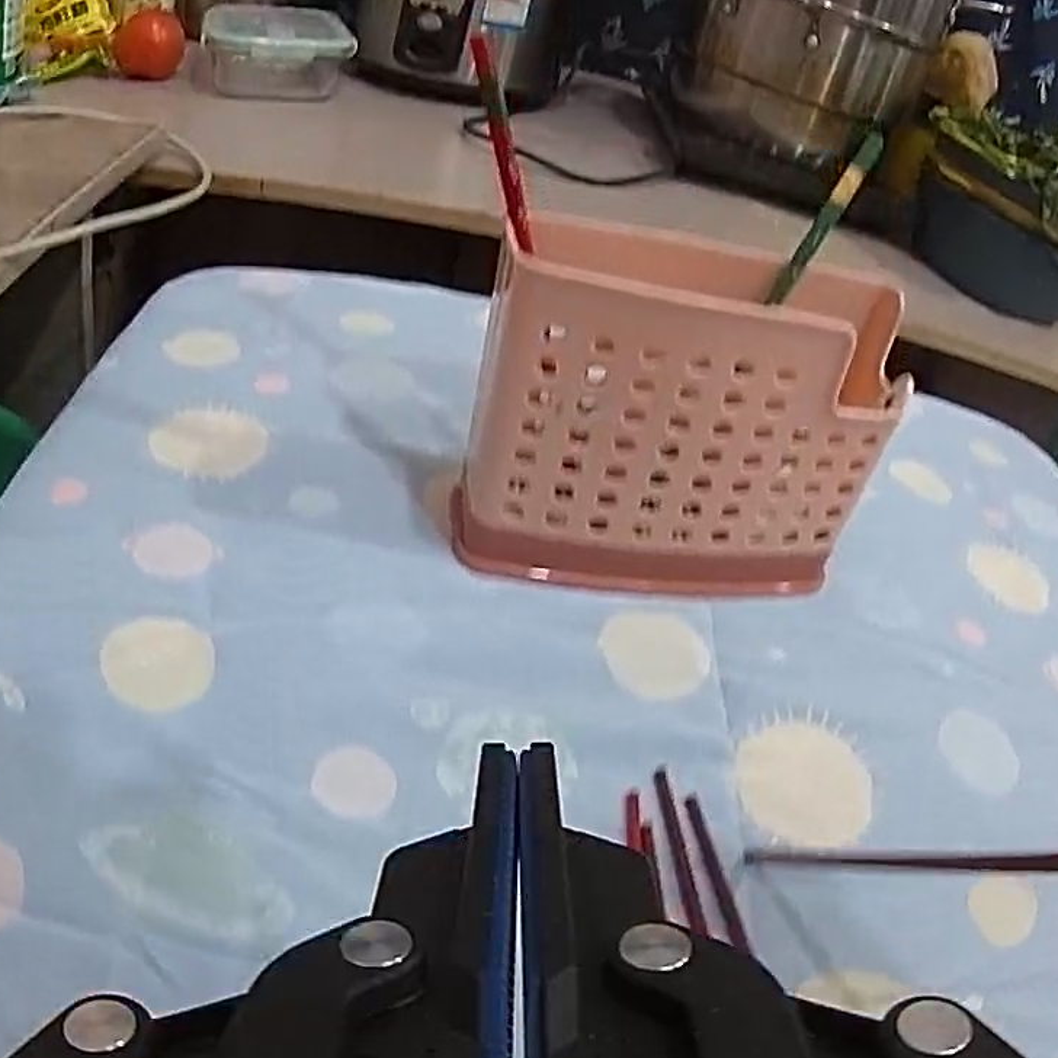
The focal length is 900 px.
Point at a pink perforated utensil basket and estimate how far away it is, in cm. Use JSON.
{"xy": [664, 435], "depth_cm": 35.3}
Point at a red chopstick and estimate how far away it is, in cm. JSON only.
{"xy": [480, 47], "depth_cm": 30.9}
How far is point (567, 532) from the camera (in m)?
0.39
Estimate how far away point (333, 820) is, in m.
0.28
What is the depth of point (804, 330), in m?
0.32
